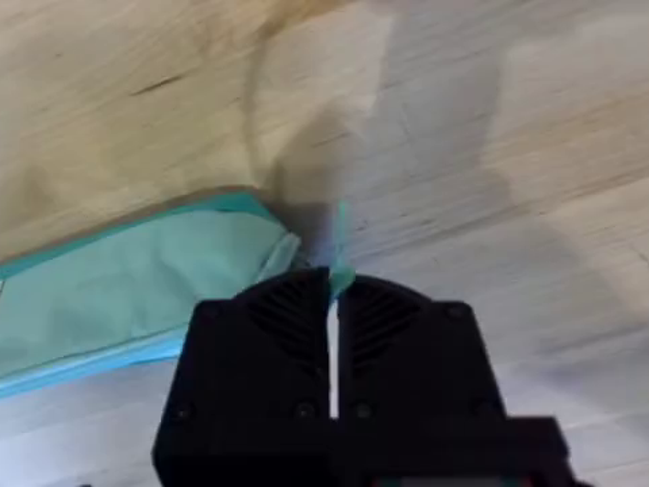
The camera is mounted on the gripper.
Which sits in front relative to the camera, the spot at (514, 328) or the spot at (640, 118)? -> the spot at (640, 118)
What is the depth value of the spot at (262, 157) in metres? -> 0.280 m
What's the camera's distance to the spot at (490, 210) in metres? -> 0.277 m
Let me know the depth of the spot at (258, 227). I need it in metres. -> 0.240 m
How far from the camera would you say the spot at (492, 260) is in metres? -> 0.286 m
How far into the scene is the spot at (553, 225), counting from the camera in metres? -> 0.276 m
What is the Euclidean distance between the spot at (553, 225) and the spot at (258, 227) in metres? -> 0.164 m
Q: distance between the spot at (262, 157) and the spot at (514, 328) in metres? -> 0.181 m
